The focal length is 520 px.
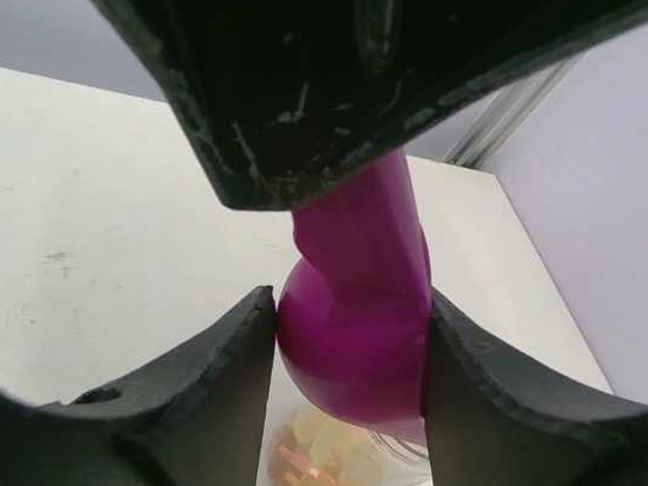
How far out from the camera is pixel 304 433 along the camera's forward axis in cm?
27.2

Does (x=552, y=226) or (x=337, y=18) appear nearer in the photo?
(x=337, y=18)

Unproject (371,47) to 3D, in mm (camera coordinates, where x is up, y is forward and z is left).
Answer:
(18, 48, -5)

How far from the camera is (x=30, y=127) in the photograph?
0.355 meters

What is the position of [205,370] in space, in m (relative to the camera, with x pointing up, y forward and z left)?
(-0.021, 0.087, 0.020)

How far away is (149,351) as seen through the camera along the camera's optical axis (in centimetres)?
29.7

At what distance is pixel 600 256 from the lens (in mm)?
486

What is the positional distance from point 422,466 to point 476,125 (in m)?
0.471

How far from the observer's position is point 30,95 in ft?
1.222

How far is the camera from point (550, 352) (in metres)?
0.457

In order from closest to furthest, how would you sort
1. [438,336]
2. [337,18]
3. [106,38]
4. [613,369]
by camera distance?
[337,18] < [438,336] < [106,38] < [613,369]

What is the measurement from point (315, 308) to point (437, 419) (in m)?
0.038

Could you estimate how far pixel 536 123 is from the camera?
0.571 m

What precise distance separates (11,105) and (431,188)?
14.59 inches

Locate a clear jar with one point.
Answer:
[333,471]

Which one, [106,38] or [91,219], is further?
[106,38]

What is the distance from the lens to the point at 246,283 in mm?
354

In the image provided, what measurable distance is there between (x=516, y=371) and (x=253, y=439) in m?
0.056
